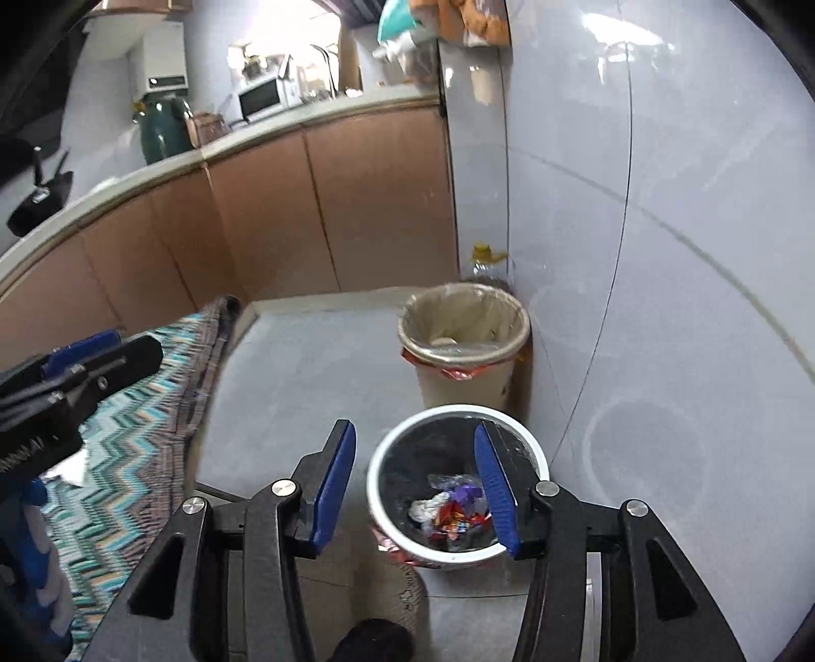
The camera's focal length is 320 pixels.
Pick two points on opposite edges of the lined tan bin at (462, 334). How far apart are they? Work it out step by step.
True size ~ 22.4 cm
Edge pixels: (402, 343), (521, 347)
Size in pixels = sqrt((521 - 402)**2 + (347 - 343)**2) = 119 px
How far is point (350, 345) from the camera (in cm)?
106.8
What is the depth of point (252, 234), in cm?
104.3
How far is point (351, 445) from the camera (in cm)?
10.8
